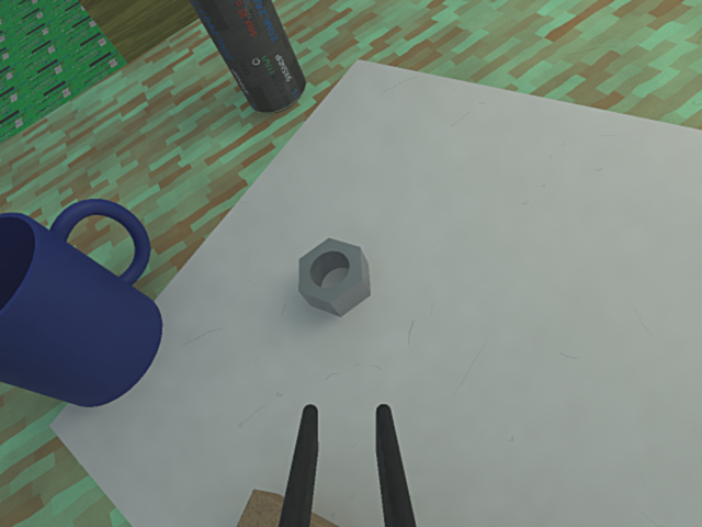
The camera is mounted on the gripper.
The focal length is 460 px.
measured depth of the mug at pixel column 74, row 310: 24 centimetres
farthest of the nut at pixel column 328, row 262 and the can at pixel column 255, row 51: the can
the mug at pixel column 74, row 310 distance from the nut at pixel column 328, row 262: 14 centimetres
